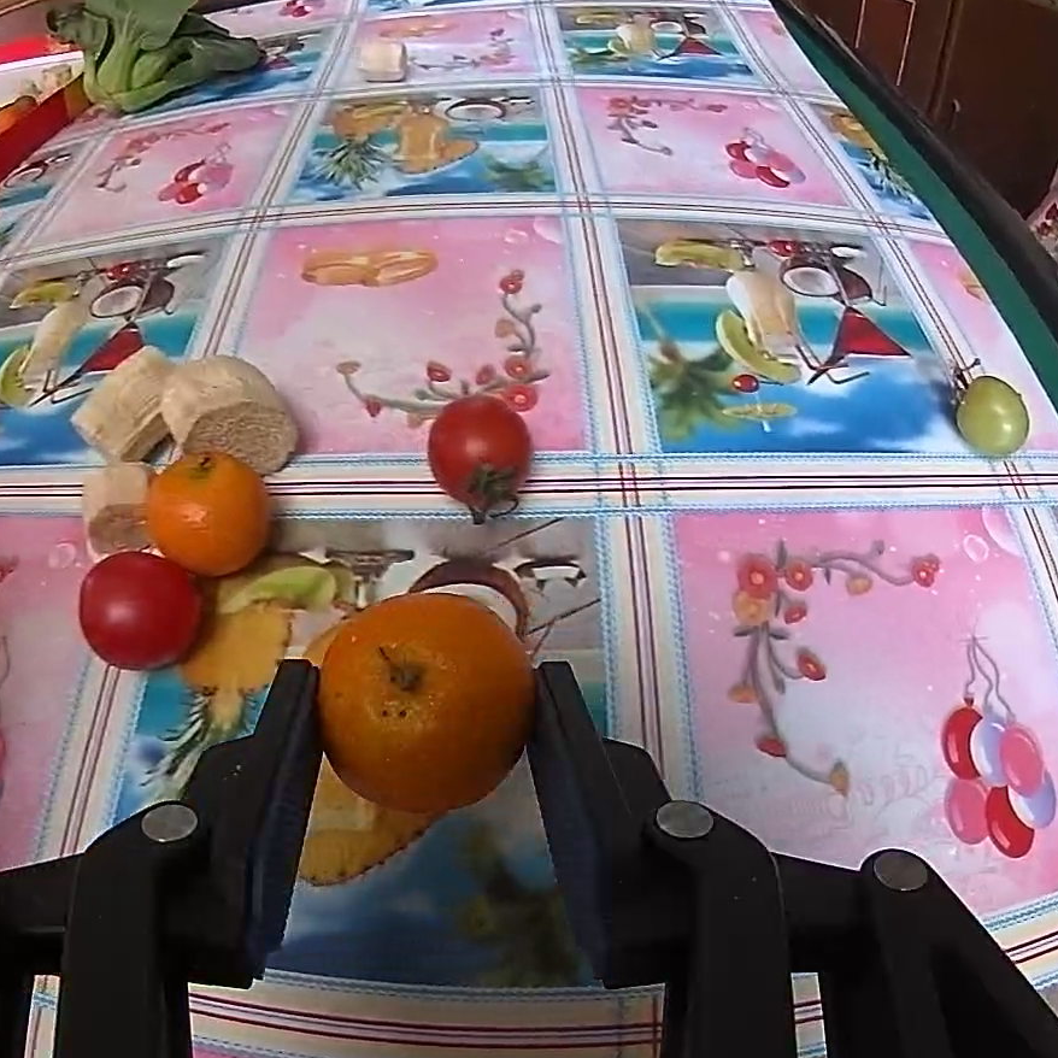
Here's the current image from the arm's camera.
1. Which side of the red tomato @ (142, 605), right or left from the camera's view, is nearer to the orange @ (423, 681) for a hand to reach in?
right
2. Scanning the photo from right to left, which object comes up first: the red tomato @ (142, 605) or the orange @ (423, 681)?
the orange
